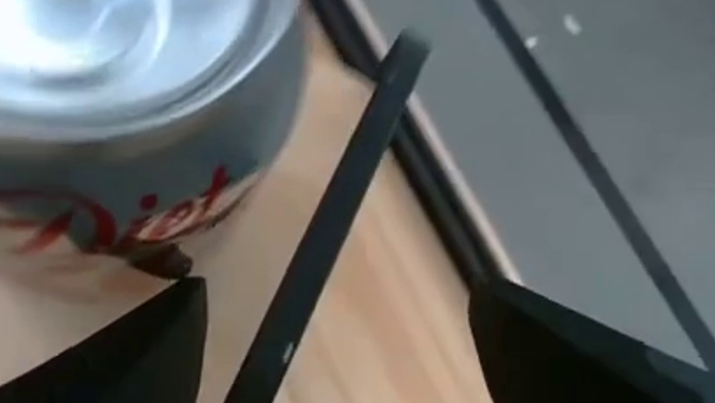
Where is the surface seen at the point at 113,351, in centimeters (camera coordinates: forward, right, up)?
(7.0, -3.1, -1.9)

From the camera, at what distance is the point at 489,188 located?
1.456 metres

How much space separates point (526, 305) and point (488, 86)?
5.066 ft

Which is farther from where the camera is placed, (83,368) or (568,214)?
(568,214)

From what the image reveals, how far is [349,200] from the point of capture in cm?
16.6

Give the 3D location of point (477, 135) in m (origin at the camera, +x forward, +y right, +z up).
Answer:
(1.499, 0.302, 0.168)

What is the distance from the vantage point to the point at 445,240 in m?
0.379

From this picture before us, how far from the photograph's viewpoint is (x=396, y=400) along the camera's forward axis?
33.8 cm

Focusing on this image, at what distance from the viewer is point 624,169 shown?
1.625 meters

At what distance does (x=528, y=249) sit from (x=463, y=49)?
0.564 metres

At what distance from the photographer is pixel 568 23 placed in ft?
5.738

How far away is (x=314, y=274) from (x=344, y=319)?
19.4 cm

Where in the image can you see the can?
(51, 55)

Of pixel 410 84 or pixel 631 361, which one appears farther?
pixel 410 84

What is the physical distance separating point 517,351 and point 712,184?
6.195ft

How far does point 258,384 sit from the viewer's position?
0.459ft

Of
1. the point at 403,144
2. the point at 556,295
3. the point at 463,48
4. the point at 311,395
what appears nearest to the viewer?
the point at 311,395

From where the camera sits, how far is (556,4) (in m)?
1.762
